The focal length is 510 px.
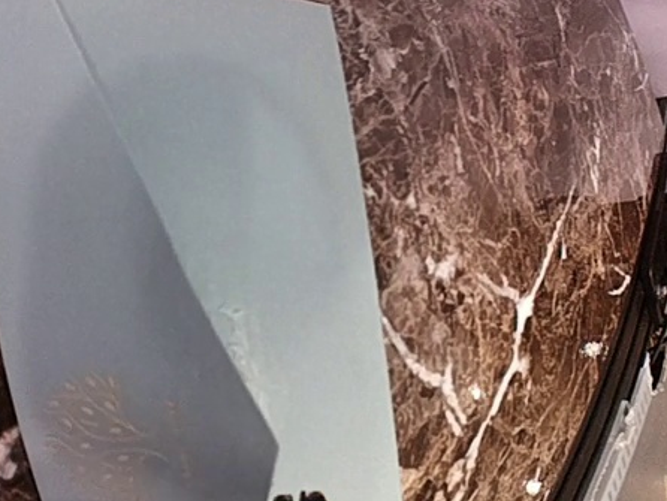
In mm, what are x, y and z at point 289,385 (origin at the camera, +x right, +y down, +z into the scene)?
(-12, 38, 141)

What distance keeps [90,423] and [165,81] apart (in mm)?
86

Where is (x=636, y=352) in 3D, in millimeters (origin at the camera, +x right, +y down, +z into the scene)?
(245, 82, 361)

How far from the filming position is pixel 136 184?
11.5 cm

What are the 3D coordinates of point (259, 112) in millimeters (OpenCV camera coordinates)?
(-20, -39, 140)

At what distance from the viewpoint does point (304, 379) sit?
0.14m

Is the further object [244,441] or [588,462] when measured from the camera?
[588,462]

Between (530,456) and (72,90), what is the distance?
25.4cm

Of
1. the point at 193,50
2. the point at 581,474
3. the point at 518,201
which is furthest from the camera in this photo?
the point at 581,474

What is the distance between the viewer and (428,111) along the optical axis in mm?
192

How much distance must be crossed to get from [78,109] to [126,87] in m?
0.01

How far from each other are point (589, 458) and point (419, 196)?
9.40 inches

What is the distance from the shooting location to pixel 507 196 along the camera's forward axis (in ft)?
0.75

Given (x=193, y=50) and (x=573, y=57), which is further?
(x=573, y=57)

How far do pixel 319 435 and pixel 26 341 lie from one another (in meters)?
0.09

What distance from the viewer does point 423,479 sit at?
180 millimetres

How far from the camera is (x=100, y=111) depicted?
11.0cm

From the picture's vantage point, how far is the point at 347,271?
6.24 inches

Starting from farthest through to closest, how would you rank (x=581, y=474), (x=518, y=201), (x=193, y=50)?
(x=581, y=474), (x=518, y=201), (x=193, y=50)

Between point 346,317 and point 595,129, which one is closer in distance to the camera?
point 346,317

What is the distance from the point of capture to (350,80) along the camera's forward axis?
6.49 inches

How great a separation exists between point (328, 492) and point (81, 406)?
3.26 inches

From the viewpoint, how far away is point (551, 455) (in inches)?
10.01
